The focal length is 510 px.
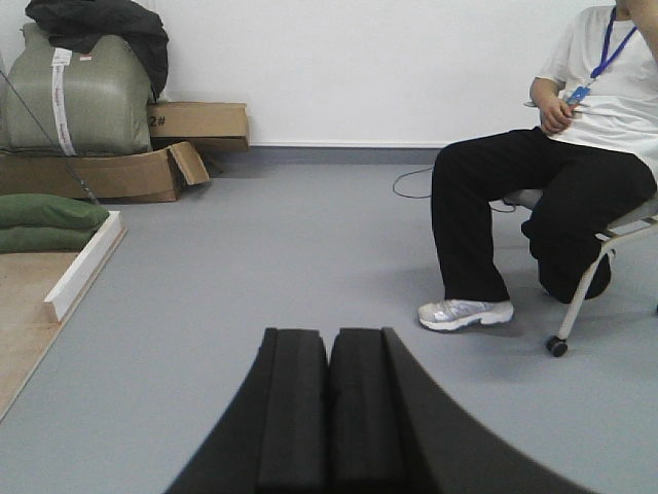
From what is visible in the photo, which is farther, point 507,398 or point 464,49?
point 464,49

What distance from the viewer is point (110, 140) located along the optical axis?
2220 mm

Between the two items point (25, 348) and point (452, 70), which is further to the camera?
point (452, 70)

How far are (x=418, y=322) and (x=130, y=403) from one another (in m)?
0.872

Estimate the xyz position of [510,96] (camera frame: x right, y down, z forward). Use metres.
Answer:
(1.000, -0.735, 2.792)

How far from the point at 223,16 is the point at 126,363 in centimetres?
183.4

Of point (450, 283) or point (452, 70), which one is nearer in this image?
point (450, 283)

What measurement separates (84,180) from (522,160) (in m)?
1.853

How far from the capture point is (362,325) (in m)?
1.612

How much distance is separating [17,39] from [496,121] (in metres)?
2.541

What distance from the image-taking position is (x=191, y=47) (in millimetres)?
2628

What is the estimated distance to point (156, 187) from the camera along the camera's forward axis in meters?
2.366

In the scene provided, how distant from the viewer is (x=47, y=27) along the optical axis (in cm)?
230.3

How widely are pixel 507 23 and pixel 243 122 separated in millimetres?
1434

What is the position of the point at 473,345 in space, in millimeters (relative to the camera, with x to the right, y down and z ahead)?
(439, 345, 1535)

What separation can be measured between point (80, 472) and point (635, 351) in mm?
1525

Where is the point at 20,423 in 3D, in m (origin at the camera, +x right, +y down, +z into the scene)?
(-0.738, 0.464, 1.234)

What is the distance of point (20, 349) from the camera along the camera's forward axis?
1453 mm

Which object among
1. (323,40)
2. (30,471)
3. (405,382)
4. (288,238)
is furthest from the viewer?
(323,40)

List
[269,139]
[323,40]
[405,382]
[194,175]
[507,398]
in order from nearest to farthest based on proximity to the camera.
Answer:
1. [405,382]
2. [507,398]
3. [194,175]
4. [323,40]
5. [269,139]

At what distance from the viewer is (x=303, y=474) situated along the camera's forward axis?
0.252 feet

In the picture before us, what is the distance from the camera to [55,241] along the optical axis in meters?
1.917

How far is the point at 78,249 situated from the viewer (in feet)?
6.362
